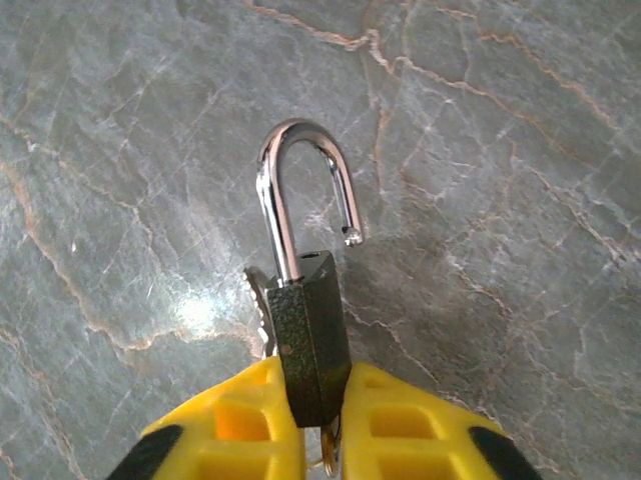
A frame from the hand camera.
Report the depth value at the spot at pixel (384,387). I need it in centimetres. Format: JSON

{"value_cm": 7.8}

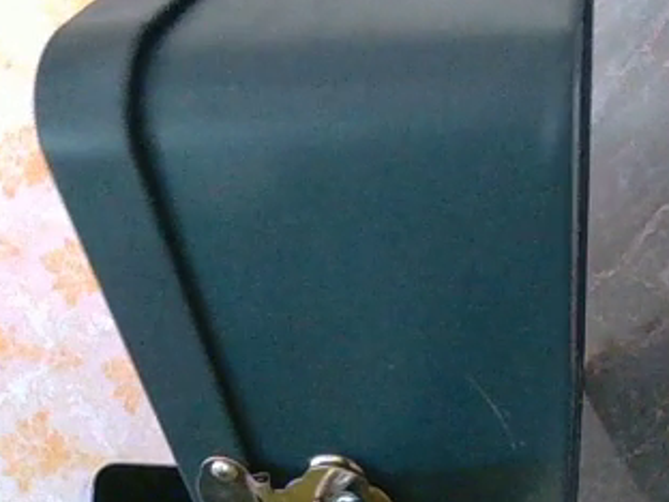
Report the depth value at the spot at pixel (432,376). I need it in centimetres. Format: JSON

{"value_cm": 13.5}

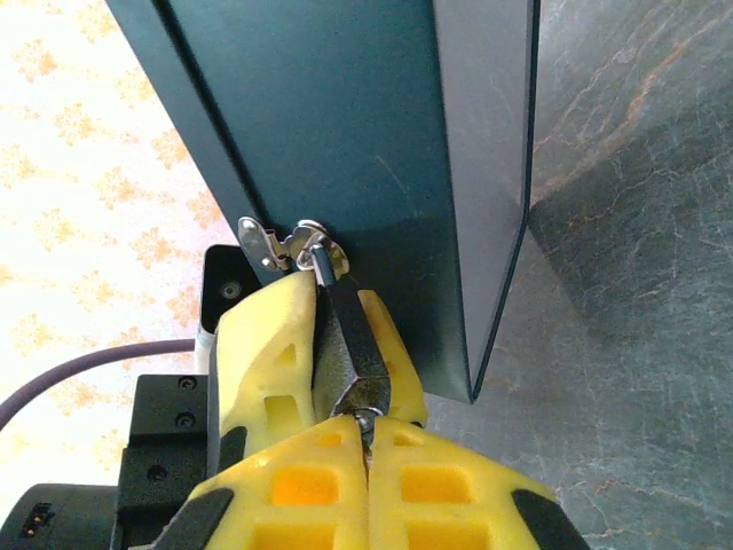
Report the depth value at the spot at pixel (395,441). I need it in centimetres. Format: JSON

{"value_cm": 8.0}

